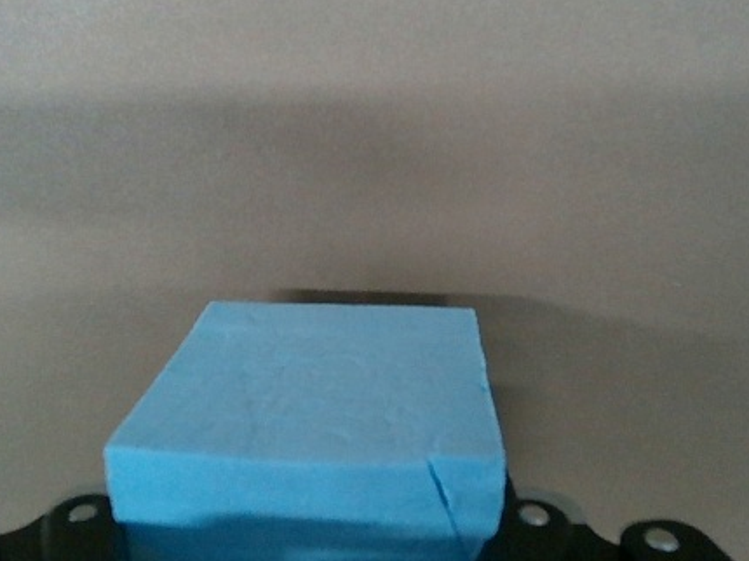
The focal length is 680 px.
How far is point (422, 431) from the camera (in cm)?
11.0
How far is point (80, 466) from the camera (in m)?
0.20
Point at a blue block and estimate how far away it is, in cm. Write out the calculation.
Location: (305, 473)
Edges: (107, 466), (504, 466)
Apparent span = 504 - 107 = 397 px
Real span: about 6.1 cm
Depth = focal length * real span / apparent span = 680 * 6.1 / 397 = 10.4 cm
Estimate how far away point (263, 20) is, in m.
0.15
